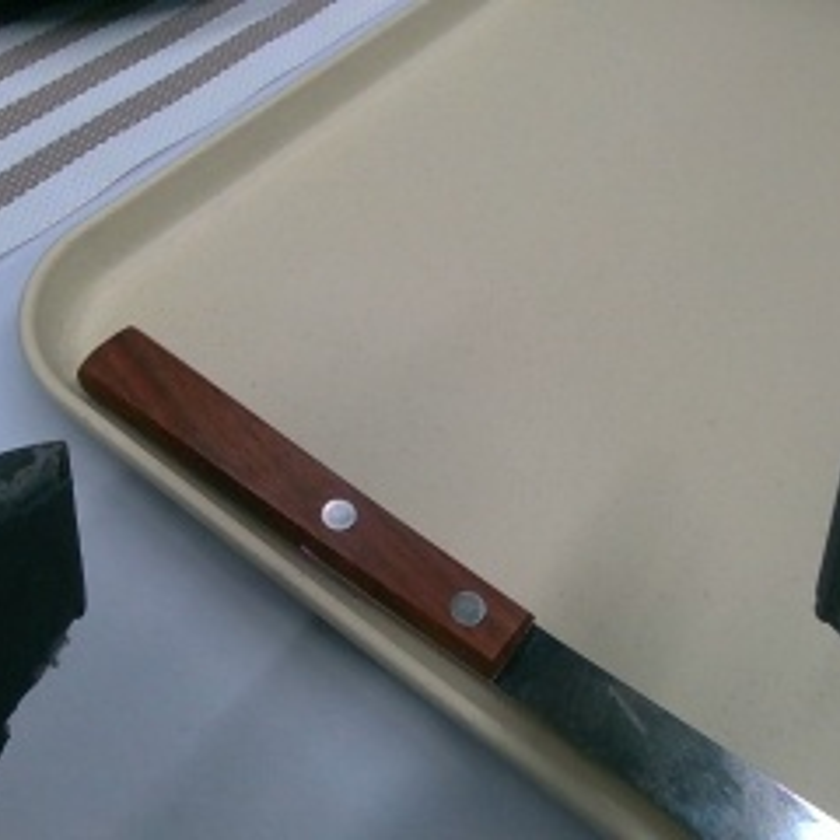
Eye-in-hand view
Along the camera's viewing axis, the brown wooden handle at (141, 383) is 14.8 centimeters out.
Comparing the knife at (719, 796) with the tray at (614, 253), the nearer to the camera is the knife.
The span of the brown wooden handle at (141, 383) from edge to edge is 1.4 centimeters.
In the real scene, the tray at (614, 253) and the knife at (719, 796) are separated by 12.4 centimeters, point to point.
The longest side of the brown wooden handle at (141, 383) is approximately 9.7 centimeters.
